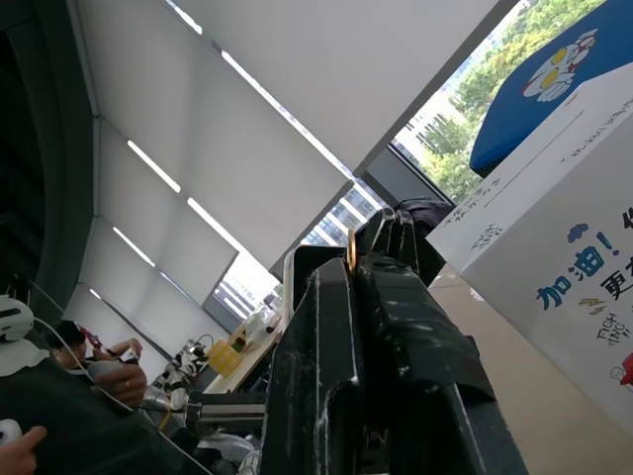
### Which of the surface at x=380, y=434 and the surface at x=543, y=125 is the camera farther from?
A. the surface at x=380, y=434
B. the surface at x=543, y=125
B

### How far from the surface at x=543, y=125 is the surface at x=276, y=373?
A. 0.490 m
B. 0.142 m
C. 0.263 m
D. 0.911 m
C

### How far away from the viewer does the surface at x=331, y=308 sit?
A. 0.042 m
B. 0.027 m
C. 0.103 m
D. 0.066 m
D

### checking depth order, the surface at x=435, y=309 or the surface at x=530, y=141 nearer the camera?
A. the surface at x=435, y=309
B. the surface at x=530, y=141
A

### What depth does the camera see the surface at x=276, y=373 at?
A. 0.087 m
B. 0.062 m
B

